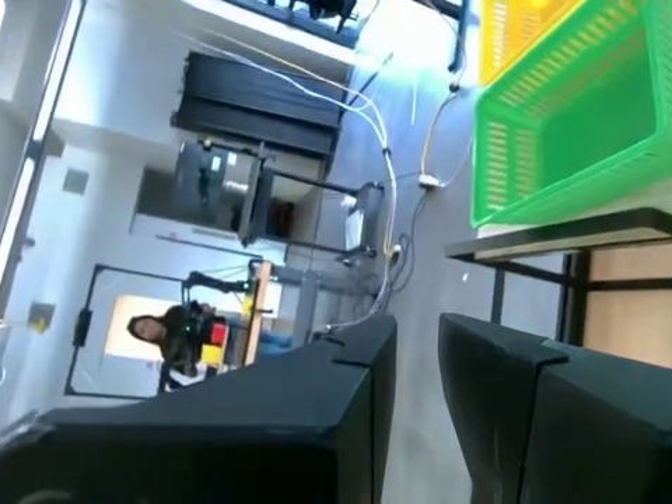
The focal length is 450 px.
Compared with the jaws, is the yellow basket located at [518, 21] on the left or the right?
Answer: right
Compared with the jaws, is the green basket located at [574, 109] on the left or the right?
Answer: right
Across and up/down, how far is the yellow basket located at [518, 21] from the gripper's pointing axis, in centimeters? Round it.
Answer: 12 centimeters right, 11 centimeters up
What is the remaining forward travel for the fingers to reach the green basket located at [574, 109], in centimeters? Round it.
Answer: 27 centimeters
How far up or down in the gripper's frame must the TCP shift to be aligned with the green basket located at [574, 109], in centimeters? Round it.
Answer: 4 centimeters up
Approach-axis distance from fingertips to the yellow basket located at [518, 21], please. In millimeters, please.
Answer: 357 millimeters
